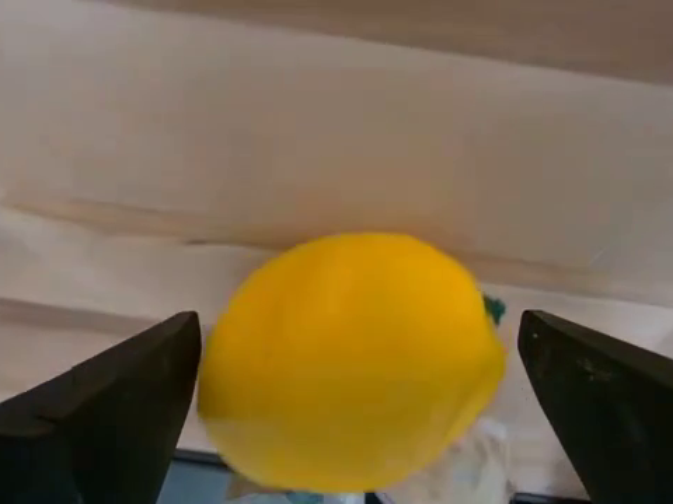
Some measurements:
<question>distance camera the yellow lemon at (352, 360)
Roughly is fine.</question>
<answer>About 0.08 m from the camera.</answer>
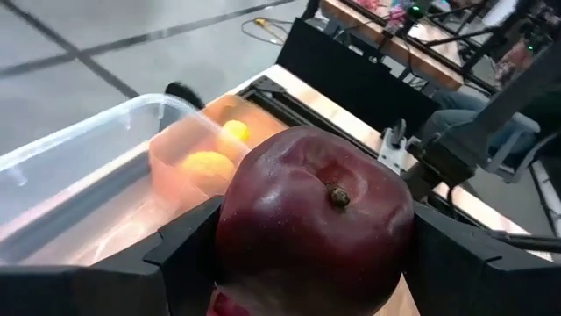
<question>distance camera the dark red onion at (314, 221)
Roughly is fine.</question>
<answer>About 0.08 m from the camera.</answer>
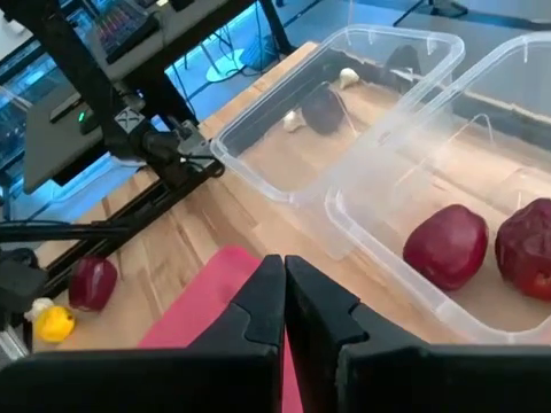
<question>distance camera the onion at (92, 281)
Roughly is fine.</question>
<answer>About 0.55 m from the camera.</answer>
